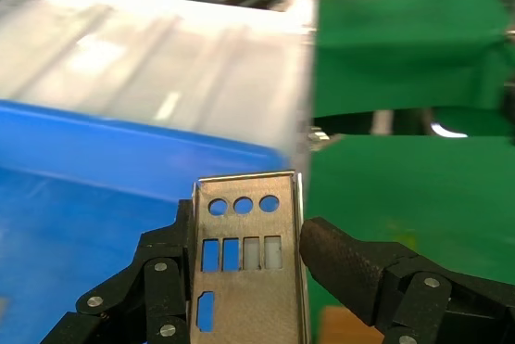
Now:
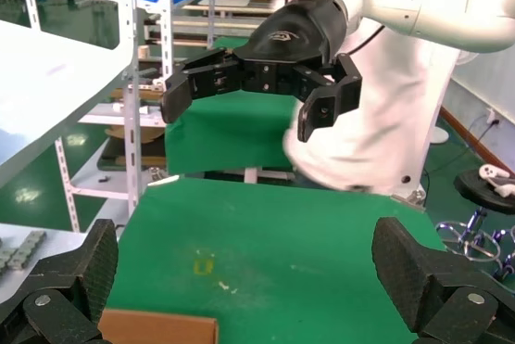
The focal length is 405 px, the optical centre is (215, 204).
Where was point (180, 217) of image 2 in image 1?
[359, 186]
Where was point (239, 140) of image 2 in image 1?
[377, 74]
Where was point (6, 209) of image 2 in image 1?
hidden
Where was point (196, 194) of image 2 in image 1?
[368, 156]
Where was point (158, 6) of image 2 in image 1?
out of view
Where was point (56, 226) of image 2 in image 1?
hidden
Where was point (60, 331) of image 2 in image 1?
on the gripper
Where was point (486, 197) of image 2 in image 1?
out of view
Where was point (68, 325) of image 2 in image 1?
on the gripper
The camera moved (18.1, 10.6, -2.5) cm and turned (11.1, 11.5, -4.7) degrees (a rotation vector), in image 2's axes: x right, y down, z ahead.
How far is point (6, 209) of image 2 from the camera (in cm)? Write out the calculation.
In image 1: hidden, so can't triangulate
Depth ~ 218.1 cm
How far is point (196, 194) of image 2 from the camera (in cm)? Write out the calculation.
In image 1: (368, 156)
Lens distortion: small
Corrected for the turn = (368, 156) rotated by (-11.1, -11.5, 4.7) degrees = (280, 244)
Parallax in x = 280 - 196 = 84 px
Pixels from centre = 280 - 215 = 65 px
Depth = (focal length * move right - pixels from centre * move ahead) / parallax = (405 * 18.1 - 65 * (-2.5)) / 84 = (7330.5 - (-162.5)) / 84 = 7493 / 84 = 89.2 cm
